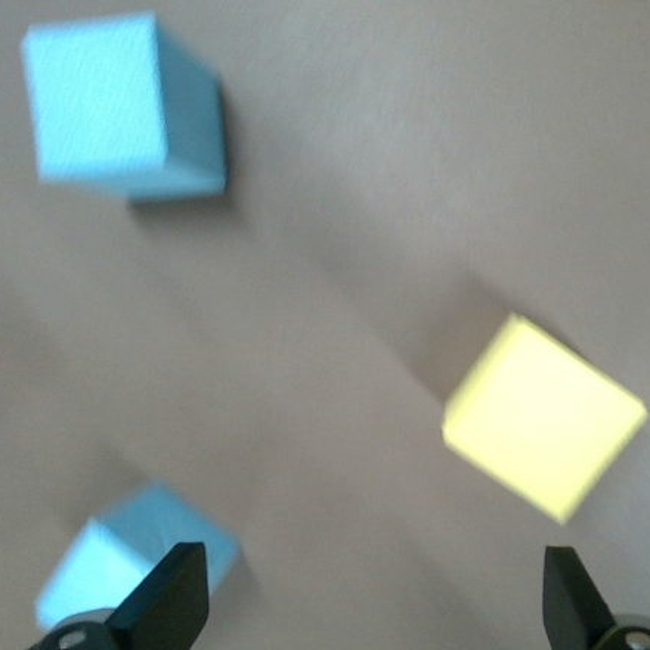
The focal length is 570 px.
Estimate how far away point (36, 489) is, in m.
0.337
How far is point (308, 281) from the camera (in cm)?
30.3
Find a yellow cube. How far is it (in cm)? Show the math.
Position in the image: (542, 417)
Opposite edges: (496, 480), (583, 359)
Apparent size = √((583 - 496)² + (480 - 359)²) = 149 px
Physical size ≈ 6.2 cm
Depth = focal length · physical size / apparent size = 570 · 6.2 / 149 = 23.7 cm
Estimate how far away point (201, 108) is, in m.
0.278
